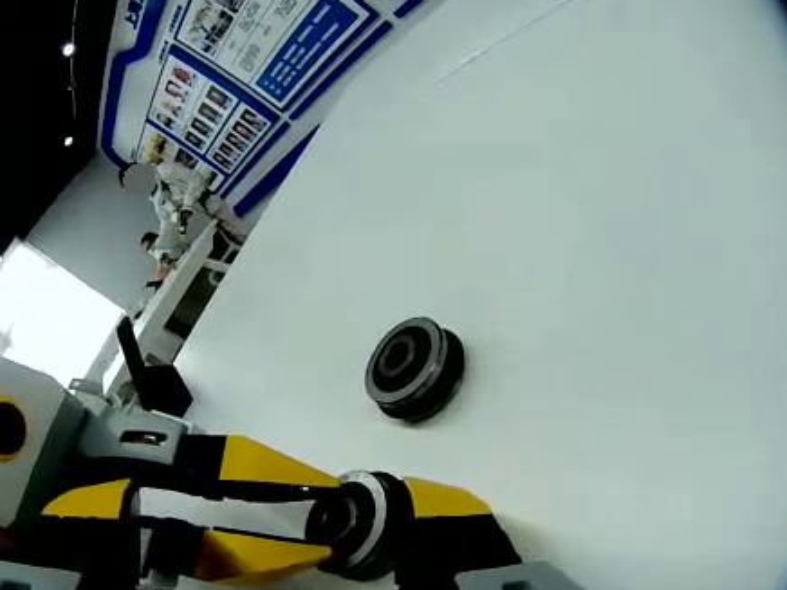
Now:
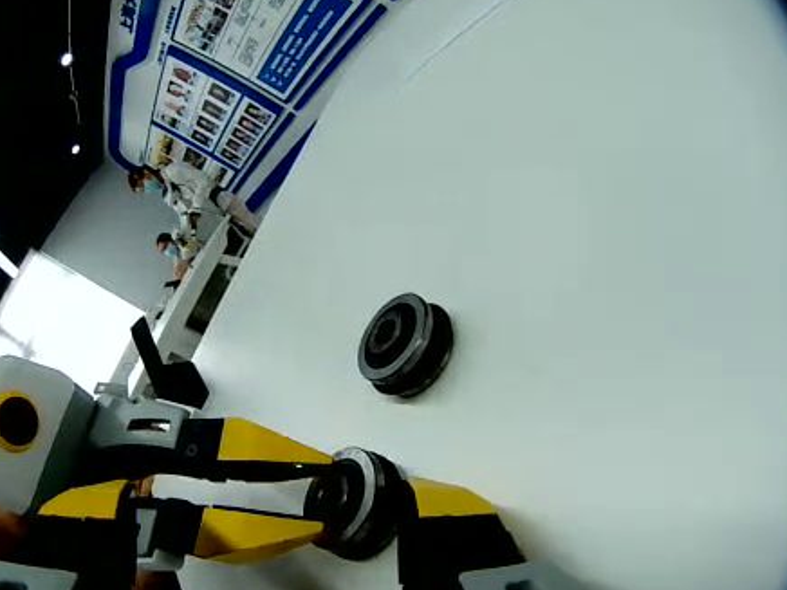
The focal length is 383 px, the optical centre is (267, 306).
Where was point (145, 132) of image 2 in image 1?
[139, 129]
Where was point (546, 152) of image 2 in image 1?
[563, 187]
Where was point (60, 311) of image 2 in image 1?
[40, 303]
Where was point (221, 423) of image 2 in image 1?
[222, 440]
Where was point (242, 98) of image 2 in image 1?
[239, 103]
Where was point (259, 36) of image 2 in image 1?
[261, 43]
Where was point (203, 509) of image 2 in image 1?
[203, 531]
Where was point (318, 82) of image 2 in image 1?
[316, 93]
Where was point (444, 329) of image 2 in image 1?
[457, 353]
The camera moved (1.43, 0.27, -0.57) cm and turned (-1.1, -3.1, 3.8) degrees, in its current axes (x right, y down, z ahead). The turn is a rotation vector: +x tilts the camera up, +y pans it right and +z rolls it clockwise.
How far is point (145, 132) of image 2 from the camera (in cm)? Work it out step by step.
In image 1: (139, 129)
Lens distortion: too large to triangulate
Depth ~ 341.3 cm
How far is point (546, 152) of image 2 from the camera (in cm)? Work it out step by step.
In image 1: (563, 187)
Lens distortion: too large to triangulate
Depth ~ 13.2 cm
